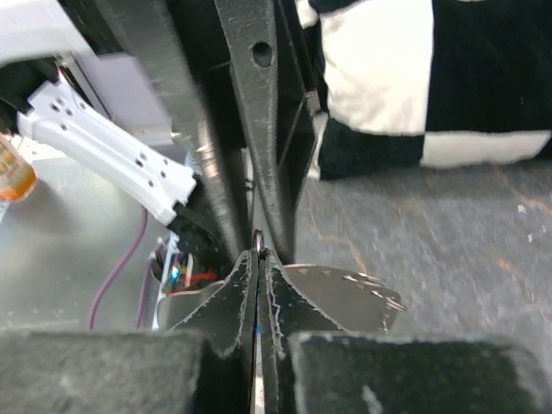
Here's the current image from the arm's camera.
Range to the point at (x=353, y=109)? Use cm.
53.7 cm
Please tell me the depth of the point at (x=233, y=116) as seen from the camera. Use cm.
18.4 cm
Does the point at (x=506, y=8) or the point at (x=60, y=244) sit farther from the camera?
the point at (x=60, y=244)
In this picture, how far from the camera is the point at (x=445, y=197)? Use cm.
60.0 cm
